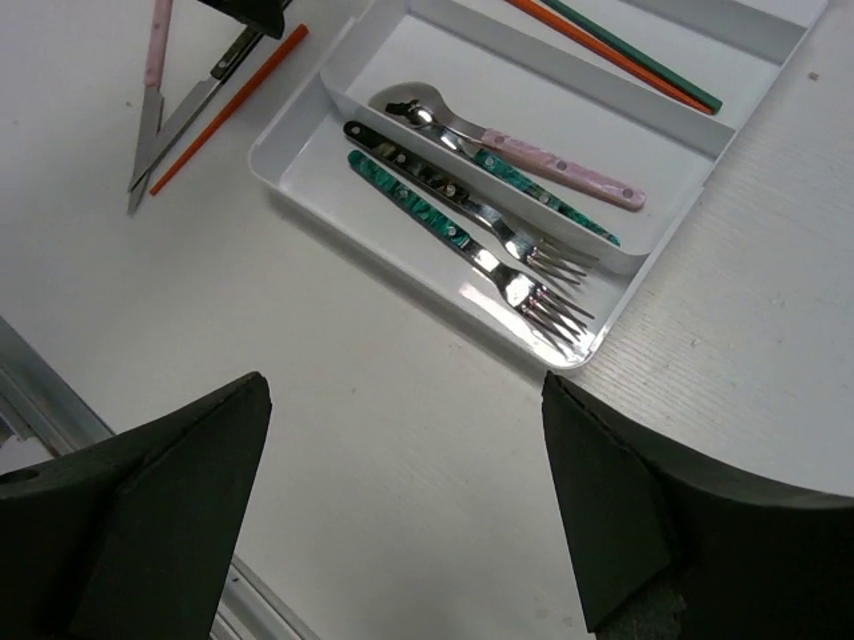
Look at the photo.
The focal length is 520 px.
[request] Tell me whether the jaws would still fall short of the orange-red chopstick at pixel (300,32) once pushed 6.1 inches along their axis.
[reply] yes
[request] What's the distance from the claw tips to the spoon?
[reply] ~11.4 inches
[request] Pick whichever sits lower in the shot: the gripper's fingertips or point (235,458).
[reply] point (235,458)
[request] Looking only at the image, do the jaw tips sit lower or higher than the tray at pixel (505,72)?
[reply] lower
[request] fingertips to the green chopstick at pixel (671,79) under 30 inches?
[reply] yes
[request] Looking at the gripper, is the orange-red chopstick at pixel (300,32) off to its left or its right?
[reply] left
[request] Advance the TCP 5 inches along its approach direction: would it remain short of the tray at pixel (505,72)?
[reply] yes
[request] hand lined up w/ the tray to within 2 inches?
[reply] no
